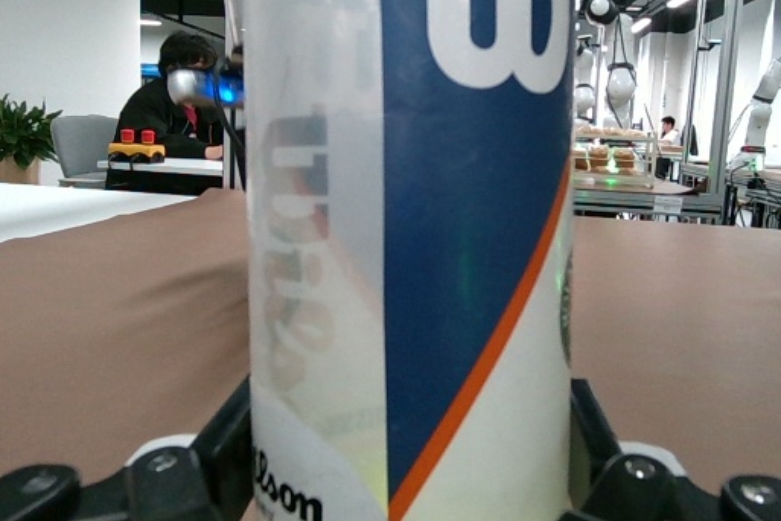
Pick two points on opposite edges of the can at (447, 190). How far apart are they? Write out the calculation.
Actual size: about 6.1 cm
Endpoints: (248, 190), (568, 190)
Apparent size = 568 - 248 = 320 px
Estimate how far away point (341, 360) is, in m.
0.102
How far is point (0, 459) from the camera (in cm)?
26.8
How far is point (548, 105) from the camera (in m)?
0.108
